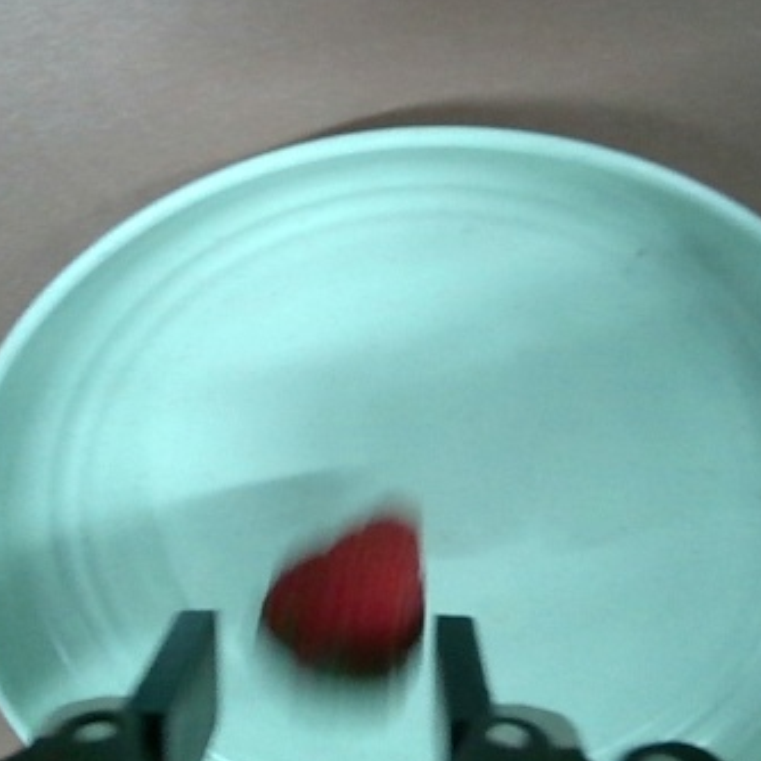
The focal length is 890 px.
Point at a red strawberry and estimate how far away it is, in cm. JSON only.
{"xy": [342, 604], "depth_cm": 16.4}
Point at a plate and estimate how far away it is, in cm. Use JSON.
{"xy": [641, 422], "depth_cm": 18.8}
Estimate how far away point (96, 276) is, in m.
0.159
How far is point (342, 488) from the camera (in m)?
0.197
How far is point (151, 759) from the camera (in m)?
0.121
